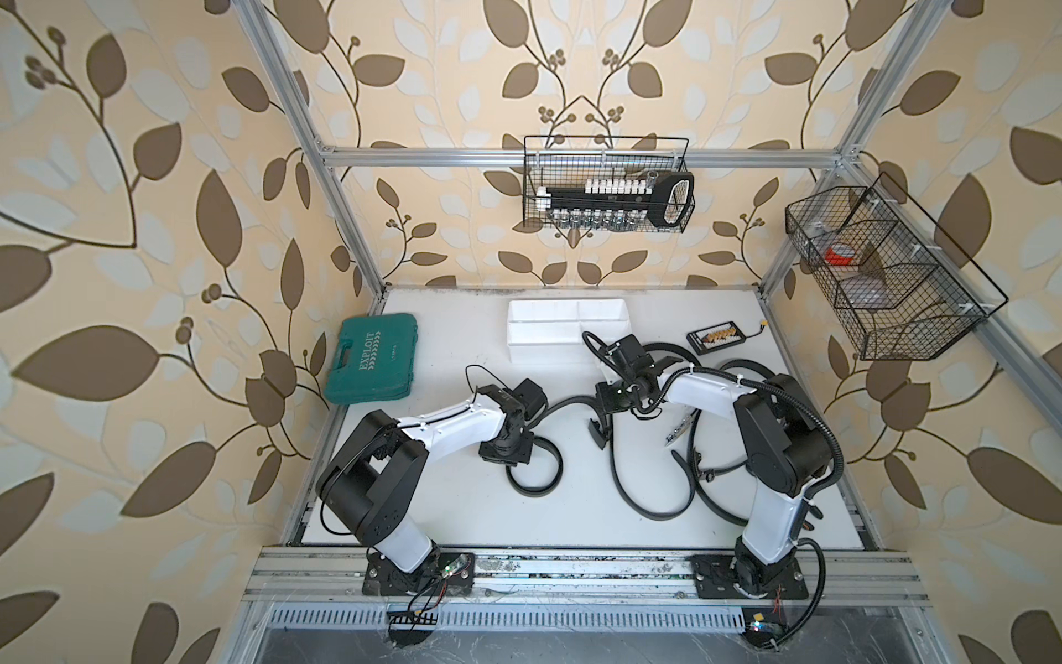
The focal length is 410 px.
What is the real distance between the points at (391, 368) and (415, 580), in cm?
49.7
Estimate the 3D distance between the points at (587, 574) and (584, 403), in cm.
35.4
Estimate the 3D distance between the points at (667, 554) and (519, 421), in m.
0.407
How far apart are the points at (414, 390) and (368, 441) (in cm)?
56.7
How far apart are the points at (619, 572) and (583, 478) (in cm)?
18.2
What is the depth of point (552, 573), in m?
0.766
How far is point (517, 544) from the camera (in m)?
0.794
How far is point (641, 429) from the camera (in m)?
0.939
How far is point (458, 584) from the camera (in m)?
0.743
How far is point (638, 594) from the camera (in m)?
0.746
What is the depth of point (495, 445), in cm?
75.0
